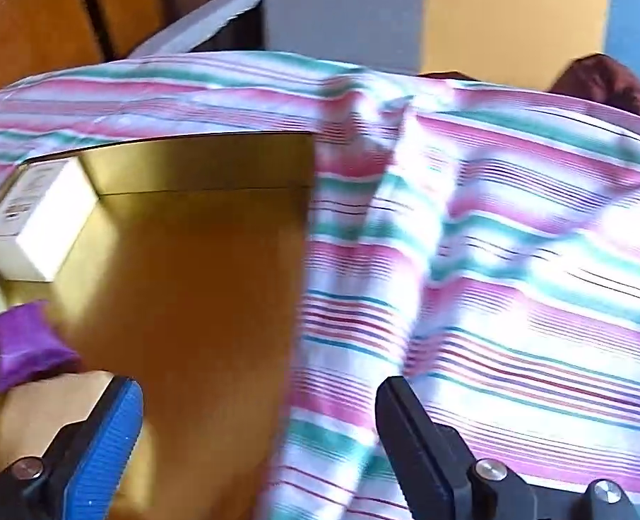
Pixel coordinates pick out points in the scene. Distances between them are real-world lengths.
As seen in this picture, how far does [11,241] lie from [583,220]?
0.425m

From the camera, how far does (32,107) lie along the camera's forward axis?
0.521m

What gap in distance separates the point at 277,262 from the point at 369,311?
0.250 ft

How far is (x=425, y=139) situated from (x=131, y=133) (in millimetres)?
301

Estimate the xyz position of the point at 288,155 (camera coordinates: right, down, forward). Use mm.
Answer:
(-21, -75, 304)

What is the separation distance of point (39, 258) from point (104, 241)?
0.056 meters

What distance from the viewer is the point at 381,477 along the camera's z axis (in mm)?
193

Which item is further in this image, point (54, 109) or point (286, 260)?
point (54, 109)

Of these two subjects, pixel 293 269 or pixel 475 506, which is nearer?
pixel 475 506

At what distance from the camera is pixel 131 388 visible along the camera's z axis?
102mm

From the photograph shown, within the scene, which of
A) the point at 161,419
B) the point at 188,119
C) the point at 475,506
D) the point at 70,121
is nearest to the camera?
the point at 475,506

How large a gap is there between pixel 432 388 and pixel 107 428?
173mm

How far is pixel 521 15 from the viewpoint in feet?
2.270

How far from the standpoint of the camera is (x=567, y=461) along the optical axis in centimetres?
18.9

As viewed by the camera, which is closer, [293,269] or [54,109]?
[293,269]

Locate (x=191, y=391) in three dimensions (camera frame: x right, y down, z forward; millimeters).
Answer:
(-71, 75, 229)

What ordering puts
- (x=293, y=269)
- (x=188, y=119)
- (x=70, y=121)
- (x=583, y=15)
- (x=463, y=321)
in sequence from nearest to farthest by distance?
(x=463, y=321) → (x=293, y=269) → (x=188, y=119) → (x=70, y=121) → (x=583, y=15)

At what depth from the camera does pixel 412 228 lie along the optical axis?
282 millimetres

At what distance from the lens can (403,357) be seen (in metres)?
0.235

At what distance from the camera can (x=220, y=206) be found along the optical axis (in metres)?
0.326

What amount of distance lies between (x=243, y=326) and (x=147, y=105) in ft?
1.073

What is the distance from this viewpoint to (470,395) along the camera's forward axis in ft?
0.707

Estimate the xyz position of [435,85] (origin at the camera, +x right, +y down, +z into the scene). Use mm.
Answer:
(141, -203, 472)
